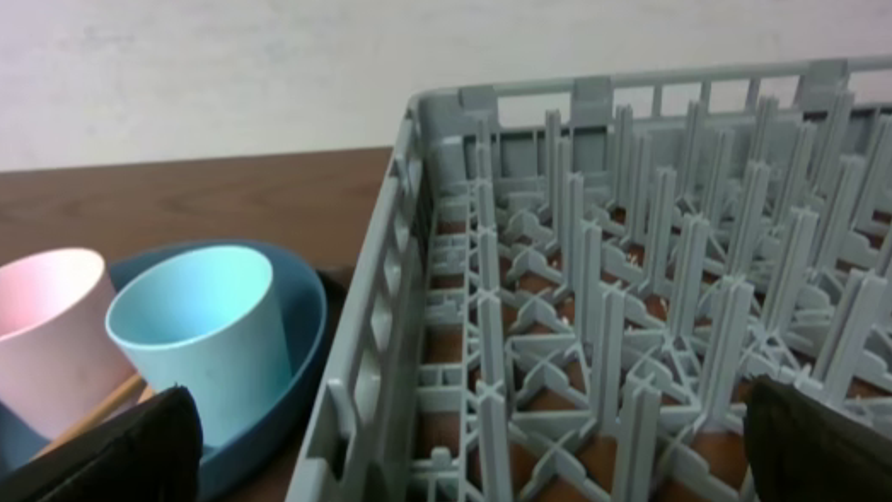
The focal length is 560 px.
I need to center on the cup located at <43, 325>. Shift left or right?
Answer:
Left
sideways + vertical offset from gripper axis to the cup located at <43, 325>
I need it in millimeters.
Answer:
Left: 190 millimetres; down: 72 millimetres
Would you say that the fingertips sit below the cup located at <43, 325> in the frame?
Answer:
Yes
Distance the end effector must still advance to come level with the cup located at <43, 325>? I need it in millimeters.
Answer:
135 millimetres
